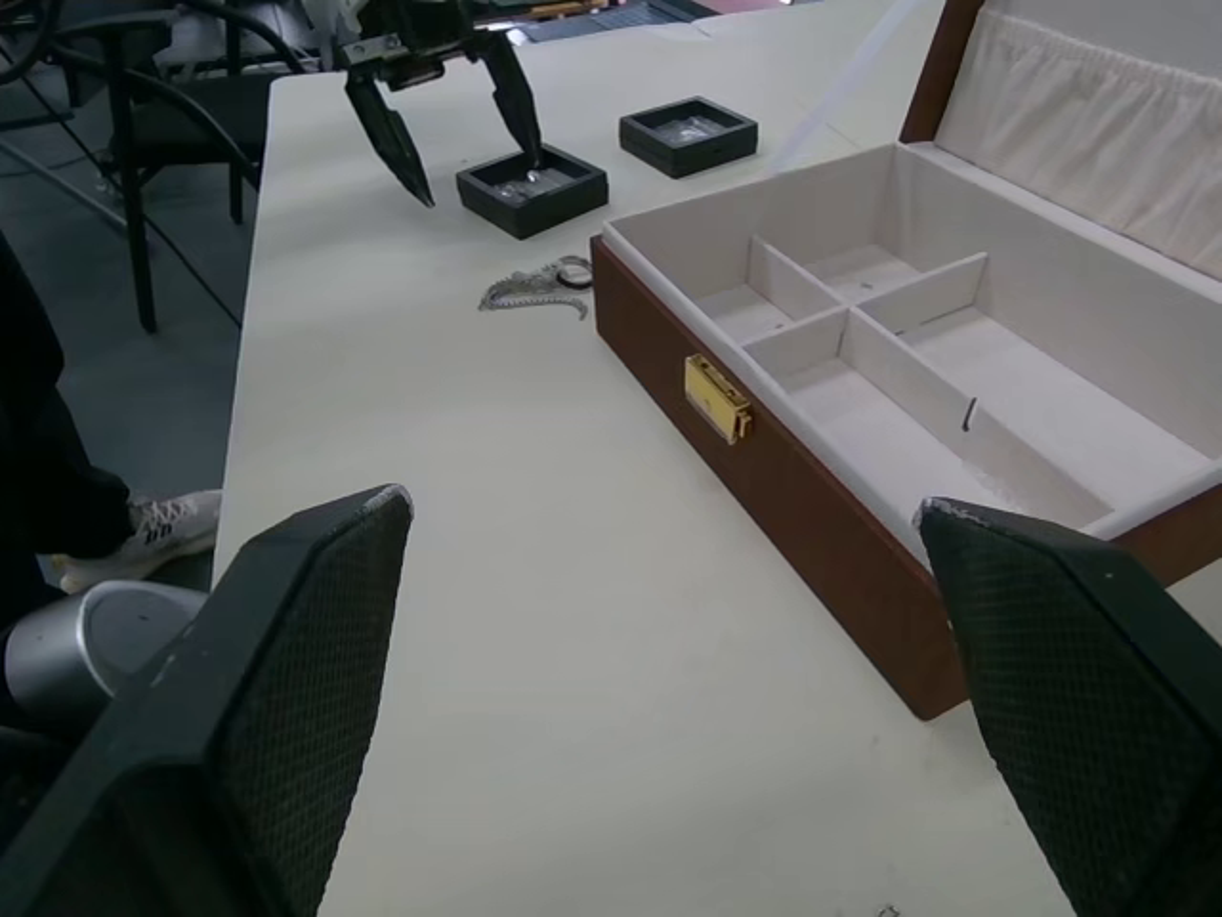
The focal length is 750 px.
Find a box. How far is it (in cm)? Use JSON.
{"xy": [694, 134], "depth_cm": 50.2}
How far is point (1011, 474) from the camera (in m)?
0.256
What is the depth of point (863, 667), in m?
0.222
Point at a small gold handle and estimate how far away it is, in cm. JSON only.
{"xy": [718, 402], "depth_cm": 25.2}
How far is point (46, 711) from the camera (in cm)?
33.0
